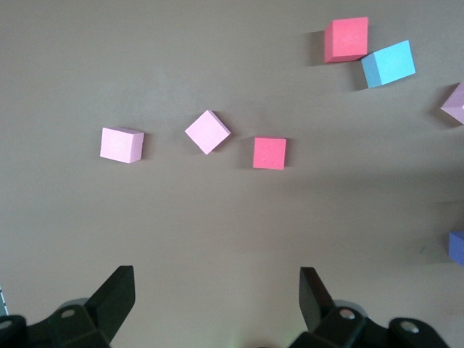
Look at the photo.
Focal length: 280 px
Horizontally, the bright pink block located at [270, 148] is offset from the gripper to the right.
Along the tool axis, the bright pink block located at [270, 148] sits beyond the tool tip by 39.0cm.
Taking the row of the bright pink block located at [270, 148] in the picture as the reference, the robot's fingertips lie below it.
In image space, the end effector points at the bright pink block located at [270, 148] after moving up.
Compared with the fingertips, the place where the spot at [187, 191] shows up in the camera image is higher.
